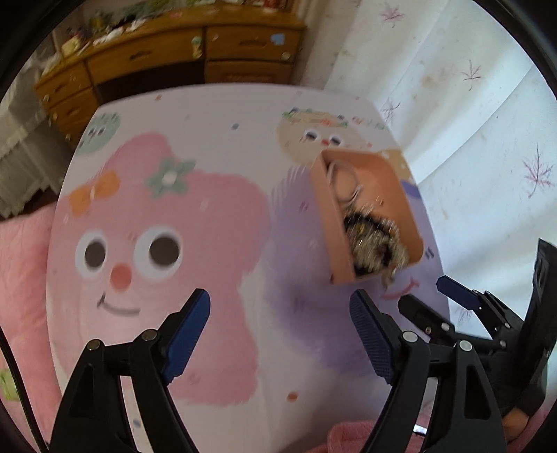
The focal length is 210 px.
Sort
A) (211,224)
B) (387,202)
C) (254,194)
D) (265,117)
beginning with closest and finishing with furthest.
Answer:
(211,224), (254,194), (387,202), (265,117)

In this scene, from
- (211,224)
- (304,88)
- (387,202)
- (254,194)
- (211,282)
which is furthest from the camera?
(304,88)

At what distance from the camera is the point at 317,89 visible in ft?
1.710

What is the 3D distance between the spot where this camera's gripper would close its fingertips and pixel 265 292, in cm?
11.5

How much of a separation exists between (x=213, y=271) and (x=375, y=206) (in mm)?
251

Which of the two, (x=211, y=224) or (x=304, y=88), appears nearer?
(x=211, y=224)

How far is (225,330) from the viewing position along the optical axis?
0.219m

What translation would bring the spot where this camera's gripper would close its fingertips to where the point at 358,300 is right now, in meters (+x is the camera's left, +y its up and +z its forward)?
(-0.041, 0.002, -0.031)

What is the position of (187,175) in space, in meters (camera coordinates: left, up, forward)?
(0.125, 0.084, 0.271)

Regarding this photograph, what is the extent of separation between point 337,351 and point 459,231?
0.273 metres

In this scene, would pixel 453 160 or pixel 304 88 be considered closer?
pixel 453 160

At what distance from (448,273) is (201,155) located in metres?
0.455

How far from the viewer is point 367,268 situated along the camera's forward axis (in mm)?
234

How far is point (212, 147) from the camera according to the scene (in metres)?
0.293

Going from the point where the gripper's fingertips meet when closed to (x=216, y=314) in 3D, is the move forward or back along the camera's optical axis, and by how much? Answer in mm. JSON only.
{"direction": "forward", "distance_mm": 93}

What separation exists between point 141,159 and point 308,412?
0.426 metres

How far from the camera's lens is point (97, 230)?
22.2 cm

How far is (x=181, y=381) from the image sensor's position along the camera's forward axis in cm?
18.8

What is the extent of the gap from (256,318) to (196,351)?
3.18 inches

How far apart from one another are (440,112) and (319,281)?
371 mm

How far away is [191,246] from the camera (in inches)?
9.55

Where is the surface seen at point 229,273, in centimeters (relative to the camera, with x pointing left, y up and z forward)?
(5.5, -4.2, 24.1)

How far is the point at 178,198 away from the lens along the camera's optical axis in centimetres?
25.8

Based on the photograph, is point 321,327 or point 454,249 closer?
point 321,327

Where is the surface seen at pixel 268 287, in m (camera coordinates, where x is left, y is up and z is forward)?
(0.011, -0.059, 0.244)

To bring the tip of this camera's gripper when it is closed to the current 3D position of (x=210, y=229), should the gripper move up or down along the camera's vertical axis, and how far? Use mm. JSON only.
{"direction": "up", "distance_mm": 44}

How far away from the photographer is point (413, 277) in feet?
0.931
